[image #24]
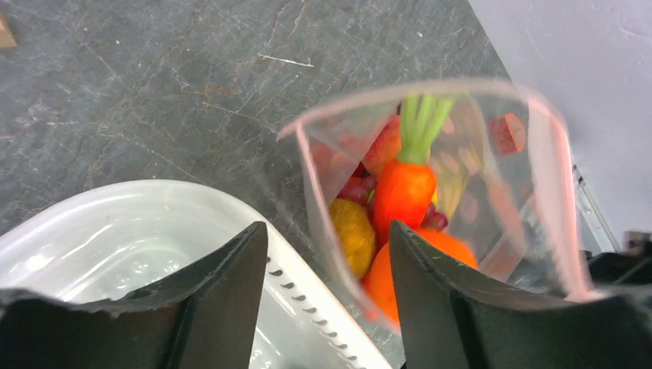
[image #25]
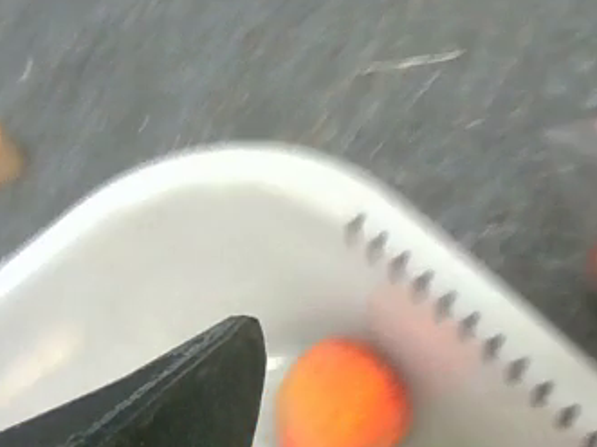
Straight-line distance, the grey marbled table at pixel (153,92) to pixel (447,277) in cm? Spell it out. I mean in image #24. thirty-four centimetres
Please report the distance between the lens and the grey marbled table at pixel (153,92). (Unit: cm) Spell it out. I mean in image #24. thirty-three centimetres
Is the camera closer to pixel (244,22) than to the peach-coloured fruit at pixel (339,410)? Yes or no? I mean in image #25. no
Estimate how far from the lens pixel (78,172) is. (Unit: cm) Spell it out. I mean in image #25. fifty-two centimetres
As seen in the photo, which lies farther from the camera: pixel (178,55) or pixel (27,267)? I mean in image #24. pixel (178,55)
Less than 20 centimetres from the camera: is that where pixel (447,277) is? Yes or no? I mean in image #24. yes
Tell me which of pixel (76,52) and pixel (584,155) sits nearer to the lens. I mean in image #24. pixel (76,52)
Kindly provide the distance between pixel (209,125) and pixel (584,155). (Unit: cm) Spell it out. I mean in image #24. sixty-eight centimetres
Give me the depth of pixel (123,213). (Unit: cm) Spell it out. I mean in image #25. thirty-three centimetres
